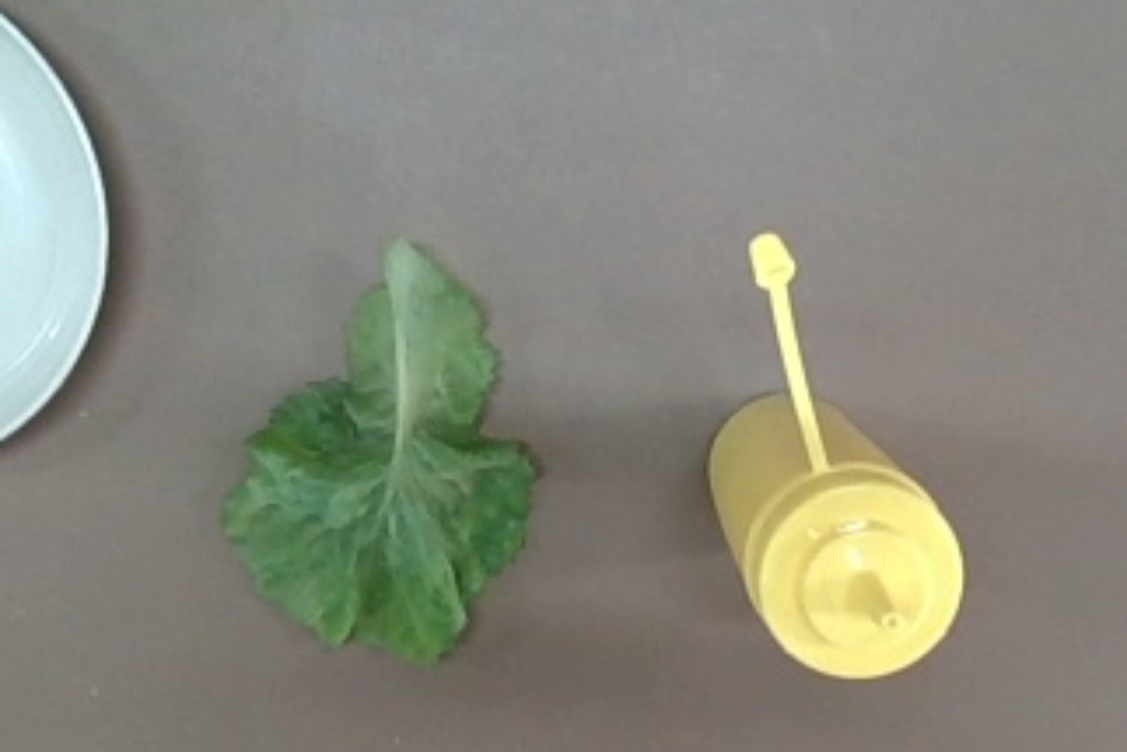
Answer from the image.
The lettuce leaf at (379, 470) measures 11.0 centimeters across.
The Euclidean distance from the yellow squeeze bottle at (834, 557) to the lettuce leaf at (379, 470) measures 21.7 centimeters.
